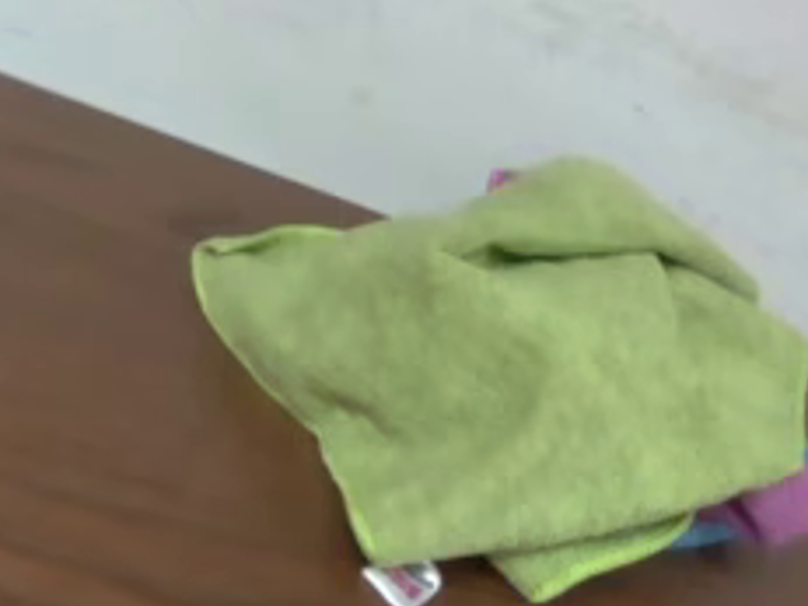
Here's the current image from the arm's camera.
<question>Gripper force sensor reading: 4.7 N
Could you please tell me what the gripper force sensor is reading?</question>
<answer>4.7 N</answer>
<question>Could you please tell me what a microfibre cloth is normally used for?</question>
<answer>Wiping and cleaning surfaces</answer>
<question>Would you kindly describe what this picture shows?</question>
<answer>A crumpled green cloth with a white tag lies on a brown wooden surface, with some pink and blue material partly visible beneath it, against a pale background.</answer>
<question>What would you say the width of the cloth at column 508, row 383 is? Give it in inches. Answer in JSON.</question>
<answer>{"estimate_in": 7.8}</answer>
